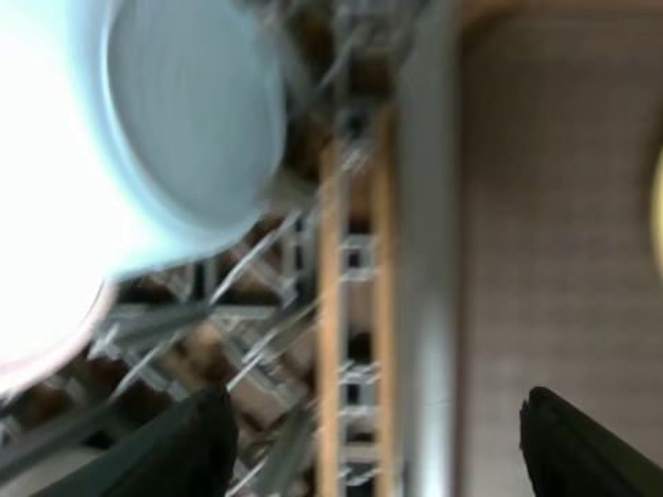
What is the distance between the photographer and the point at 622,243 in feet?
0.662

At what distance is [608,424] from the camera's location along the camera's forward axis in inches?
8.10

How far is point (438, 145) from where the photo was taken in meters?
0.210

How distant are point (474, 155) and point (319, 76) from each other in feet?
0.271

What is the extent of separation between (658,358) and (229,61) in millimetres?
227

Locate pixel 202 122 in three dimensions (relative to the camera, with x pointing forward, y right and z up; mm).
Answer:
(133, -37, 36)

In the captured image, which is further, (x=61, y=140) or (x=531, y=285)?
(x=531, y=285)

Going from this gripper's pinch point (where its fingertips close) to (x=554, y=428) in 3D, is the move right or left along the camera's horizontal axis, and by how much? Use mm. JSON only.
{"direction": "right", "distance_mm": 31}

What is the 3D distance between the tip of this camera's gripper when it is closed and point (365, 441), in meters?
0.135

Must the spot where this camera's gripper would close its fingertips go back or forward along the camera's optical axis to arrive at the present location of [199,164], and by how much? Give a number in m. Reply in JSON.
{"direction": "forward", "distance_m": 0.040}

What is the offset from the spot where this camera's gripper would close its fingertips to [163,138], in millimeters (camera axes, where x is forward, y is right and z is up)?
(29, -53, 63)

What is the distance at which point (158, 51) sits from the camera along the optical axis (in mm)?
119

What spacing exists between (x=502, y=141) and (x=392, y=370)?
12.3 centimetres

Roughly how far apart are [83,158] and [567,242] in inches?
7.78

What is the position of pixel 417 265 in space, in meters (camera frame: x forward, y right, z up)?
(0.212, 0.042, -0.008)

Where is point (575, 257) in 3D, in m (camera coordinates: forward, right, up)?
(0.206, 0.118, -0.004)

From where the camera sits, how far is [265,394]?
0.744 feet

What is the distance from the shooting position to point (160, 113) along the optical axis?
4.80 inches

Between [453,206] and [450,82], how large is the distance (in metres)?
0.060

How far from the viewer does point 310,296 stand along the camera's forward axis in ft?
0.717

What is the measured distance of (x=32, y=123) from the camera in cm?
11.6

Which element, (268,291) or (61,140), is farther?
(268,291)

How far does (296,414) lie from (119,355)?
0.093 metres

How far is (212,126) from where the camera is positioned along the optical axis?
13.6cm

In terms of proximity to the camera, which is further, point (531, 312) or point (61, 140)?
point (531, 312)
